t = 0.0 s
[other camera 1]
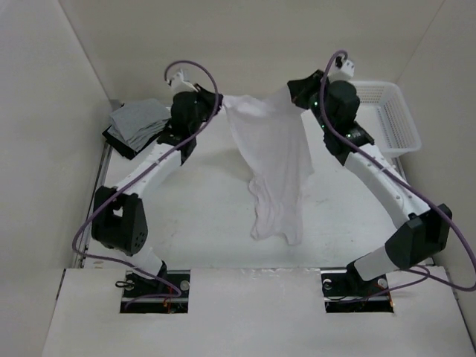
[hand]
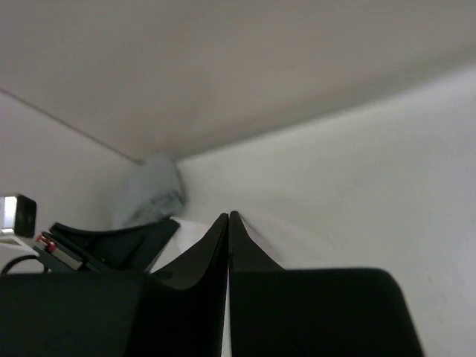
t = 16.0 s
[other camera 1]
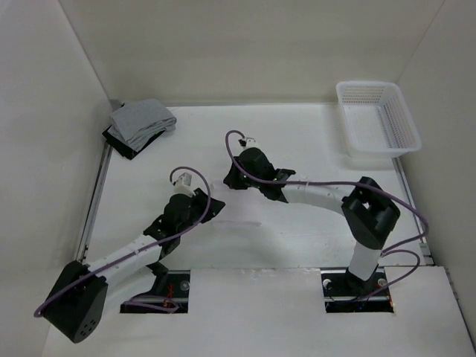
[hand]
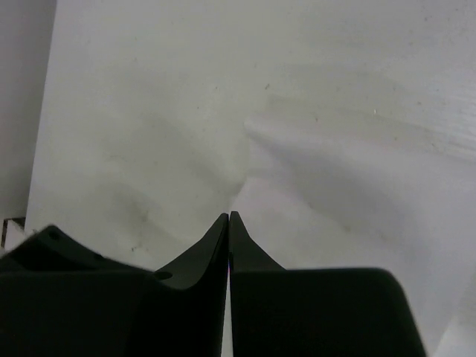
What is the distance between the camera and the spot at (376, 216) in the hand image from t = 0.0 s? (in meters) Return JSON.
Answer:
{"estimate_m": 0.397}
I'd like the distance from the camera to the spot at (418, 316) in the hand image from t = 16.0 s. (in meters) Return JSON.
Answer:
{"estimate_m": 0.198}
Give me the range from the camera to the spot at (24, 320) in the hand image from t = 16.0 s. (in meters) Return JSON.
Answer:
{"estimate_m": 0.031}
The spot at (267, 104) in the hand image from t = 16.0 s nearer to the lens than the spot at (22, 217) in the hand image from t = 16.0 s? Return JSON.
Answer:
{"estimate": true}
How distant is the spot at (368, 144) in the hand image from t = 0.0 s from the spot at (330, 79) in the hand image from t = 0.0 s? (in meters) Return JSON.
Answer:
{"estimate_m": 0.125}
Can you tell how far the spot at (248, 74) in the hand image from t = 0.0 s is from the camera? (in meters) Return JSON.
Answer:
{"estimate_m": 0.498}
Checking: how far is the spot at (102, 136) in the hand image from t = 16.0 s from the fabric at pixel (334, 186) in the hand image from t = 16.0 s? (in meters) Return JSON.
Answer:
{"estimate_m": 0.310}
